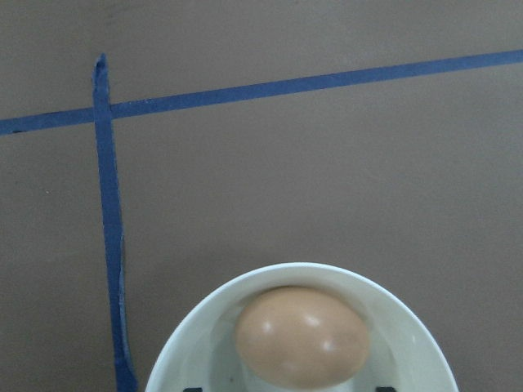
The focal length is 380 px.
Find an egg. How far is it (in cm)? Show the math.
Location: (300, 338)
Endpoints: (234, 338), (368, 338)
Span in the image = 368 − 234 = 134 px
True span ≈ 6.2 cm
Depth = focal length × true span / span in the image = 380 × 6.2 / 134 = 17.6 cm
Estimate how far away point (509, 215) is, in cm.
22.3
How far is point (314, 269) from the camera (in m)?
0.171
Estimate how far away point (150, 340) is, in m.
0.189
